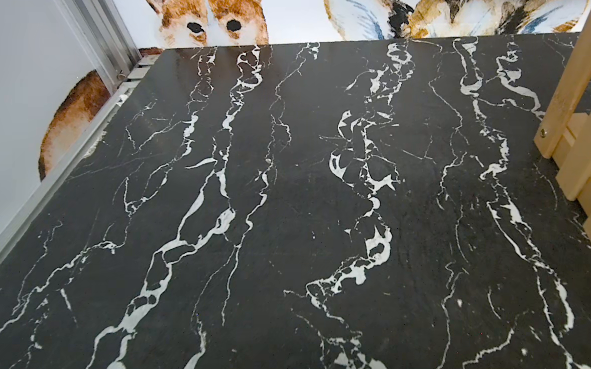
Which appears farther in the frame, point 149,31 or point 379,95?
point 149,31

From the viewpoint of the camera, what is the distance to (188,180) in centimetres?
27.3

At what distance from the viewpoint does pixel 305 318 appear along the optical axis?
0.593 ft

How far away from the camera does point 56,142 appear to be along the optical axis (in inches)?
15.56

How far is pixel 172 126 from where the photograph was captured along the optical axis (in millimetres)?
326

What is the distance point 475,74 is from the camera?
30.4 cm

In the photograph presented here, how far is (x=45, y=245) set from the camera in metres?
0.254

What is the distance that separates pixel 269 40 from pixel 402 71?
0.596 feet

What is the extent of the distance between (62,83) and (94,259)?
252mm

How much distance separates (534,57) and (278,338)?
0.340 m

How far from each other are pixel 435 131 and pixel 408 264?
0.122m

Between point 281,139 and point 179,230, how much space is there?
0.102 meters

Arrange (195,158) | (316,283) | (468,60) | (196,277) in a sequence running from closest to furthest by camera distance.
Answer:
(316,283)
(196,277)
(195,158)
(468,60)

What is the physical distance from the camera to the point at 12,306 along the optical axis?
0.739ft

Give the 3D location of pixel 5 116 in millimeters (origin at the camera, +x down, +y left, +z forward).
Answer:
(-55, 250, 353)

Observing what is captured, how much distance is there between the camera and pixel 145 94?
1.209ft

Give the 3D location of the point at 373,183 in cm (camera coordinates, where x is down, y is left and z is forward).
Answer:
(0.0, -5.7, 23.5)

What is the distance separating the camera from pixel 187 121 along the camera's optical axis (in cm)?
32.7

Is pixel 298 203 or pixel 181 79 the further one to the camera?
pixel 181 79

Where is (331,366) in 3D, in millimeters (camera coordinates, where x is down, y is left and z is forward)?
(84, -18, 161)

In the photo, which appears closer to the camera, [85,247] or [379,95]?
[85,247]

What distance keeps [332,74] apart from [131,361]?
0.272 metres

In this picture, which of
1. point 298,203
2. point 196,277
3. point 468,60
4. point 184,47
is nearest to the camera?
point 196,277
